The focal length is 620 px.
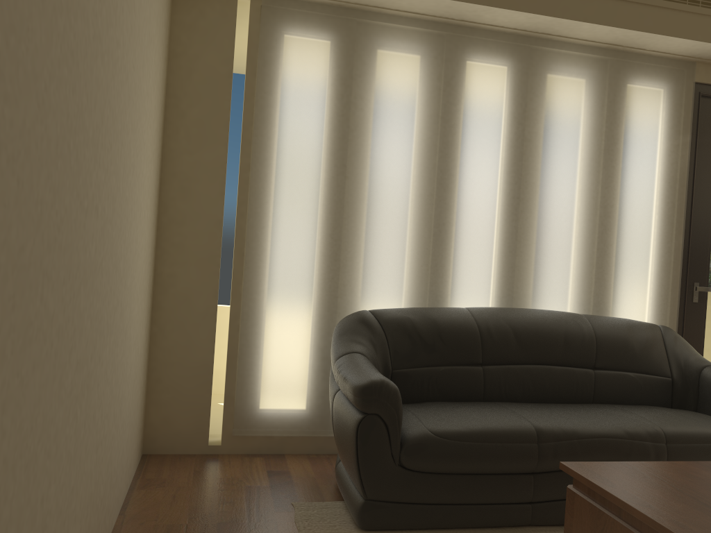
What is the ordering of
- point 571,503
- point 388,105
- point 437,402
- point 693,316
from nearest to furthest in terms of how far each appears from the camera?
point 571,503 → point 437,402 → point 388,105 → point 693,316

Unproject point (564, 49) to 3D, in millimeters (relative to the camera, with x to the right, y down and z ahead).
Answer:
(1305, -1352, 3838)

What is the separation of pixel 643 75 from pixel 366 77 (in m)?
1.83

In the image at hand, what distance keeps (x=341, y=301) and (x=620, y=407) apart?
5.25ft

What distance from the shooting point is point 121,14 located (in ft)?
6.34

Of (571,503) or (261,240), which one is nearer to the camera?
(571,503)

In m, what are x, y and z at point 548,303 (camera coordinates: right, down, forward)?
(1.21, 0.23, 3.85)

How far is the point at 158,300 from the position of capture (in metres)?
3.38

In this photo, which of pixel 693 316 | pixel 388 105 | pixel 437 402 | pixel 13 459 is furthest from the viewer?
pixel 693 316

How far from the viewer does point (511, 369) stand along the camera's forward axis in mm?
3332

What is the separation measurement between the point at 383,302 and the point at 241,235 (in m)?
0.91

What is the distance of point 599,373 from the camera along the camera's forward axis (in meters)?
3.45

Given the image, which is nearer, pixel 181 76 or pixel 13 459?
pixel 13 459

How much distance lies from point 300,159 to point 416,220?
2.51ft

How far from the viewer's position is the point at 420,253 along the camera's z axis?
367cm

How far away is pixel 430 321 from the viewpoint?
3.32 m

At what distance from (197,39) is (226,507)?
243cm

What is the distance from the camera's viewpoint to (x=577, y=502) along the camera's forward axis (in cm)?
207

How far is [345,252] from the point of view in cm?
357

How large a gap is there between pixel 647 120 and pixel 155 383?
343 cm

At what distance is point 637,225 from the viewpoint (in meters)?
3.98

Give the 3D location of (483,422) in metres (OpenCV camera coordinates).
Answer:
(0.57, 0.70, 2.74)
